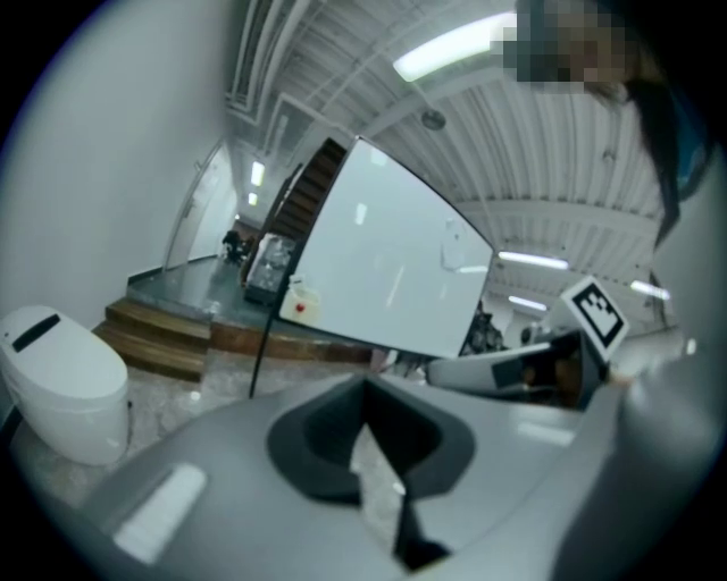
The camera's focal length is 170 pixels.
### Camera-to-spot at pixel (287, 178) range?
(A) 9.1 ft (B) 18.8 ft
A

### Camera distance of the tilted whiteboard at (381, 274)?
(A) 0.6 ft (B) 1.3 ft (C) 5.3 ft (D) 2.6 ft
D

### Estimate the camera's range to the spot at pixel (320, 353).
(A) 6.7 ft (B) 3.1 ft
A

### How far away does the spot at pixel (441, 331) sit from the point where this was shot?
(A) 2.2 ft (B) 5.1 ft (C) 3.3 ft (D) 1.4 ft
C

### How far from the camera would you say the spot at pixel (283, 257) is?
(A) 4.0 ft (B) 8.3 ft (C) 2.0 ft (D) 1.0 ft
B

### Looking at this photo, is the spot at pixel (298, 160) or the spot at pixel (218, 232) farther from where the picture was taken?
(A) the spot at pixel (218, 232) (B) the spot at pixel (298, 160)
A

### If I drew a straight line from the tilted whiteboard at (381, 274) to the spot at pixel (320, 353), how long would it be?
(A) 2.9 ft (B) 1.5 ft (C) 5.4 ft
C

